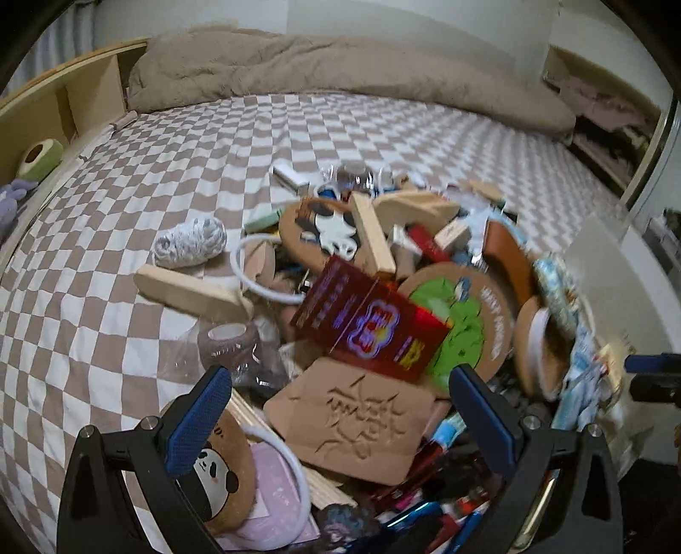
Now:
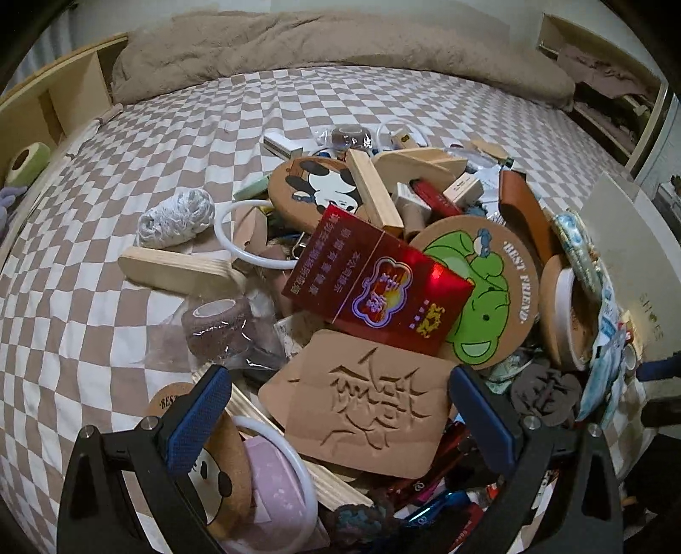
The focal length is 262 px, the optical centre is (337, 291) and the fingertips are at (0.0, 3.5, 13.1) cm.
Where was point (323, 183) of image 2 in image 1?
[328, 225]
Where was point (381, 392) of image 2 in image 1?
[367, 411]
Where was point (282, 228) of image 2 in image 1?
[288, 262]
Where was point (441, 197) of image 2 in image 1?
[431, 242]
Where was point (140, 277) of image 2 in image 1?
[153, 294]
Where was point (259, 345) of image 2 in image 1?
[266, 366]
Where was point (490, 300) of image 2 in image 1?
[466, 338]
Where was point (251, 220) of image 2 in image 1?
[261, 254]
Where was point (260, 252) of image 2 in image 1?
[269, 285]
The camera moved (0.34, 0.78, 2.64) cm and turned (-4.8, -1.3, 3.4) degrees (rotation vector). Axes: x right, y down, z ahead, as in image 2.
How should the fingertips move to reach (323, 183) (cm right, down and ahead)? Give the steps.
In image 1: (328, 225)
Lens distortion: too large to triangulate
Depth ≈ 18.3 cm
Right of the camera ≈ -1.0 cm
Down from the camera ≈ -8.0 cm
Offset = (right, down, depth) - fingertips = (-1.0, -8.0, 18.3) - (0.0, 3.5, 13.1) = (-1.0, -11.5, 5.2) cm
If I closed now, would that point be between the fingertips? no
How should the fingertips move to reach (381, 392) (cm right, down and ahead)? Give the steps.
In image 1: (367, 411)
Lens distortion: small
Corrected for the turn = (367, 411) rotated by (4.8, 1.3, -3.4) degrees = (378, 384)
Parallax in y = 384 - 392 = -8 px, too small to triangulate
Depth ≈ 11.1 cm
Right of the camera ≈ 2.0 cm
Down from the camera ≈ 4.5 cm
Offset = (right, down, depth) - fingertips = (2.0, 4.5, 11.1) - (0.0, 3.5, 13.1) = (2.0, 1.0, -2.0) cm
If I closed now, would that point be between the fingertips? yes
